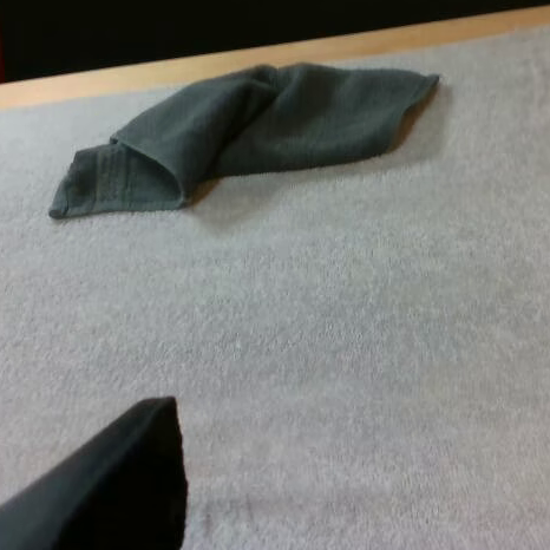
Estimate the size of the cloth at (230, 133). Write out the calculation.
Real size ≈ 32.1 cm
Edges: (66, 177), (436, 79)
Size in the image = sqrt((436 - 66)^2 + (177 - 79)^2) = 383 px
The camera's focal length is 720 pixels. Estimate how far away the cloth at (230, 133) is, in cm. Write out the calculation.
Depth = focal length * real size / size in the image = 720 * 32.1 / 383 = 60.3 cm
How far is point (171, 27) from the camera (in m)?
0.953
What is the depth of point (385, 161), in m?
0.569
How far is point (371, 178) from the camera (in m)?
0.556
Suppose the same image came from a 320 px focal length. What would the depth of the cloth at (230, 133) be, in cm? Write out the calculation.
Depth = focal length * real size / size in the image = 320 * 32.1 / 383 = 26.8 cm
